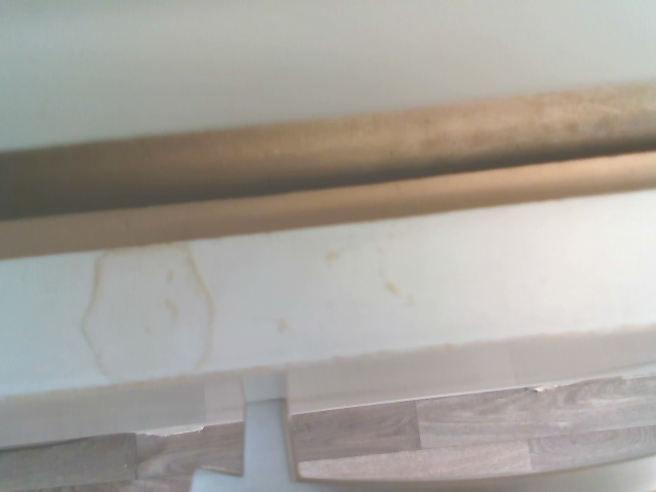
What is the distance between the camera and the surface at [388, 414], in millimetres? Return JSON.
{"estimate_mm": 884}
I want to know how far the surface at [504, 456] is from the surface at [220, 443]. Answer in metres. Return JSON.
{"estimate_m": 0.395}
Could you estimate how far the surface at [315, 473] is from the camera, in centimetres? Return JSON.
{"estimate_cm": 86.3}
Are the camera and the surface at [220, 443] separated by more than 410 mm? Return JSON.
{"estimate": true}
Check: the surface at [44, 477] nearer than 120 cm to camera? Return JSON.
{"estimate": true}
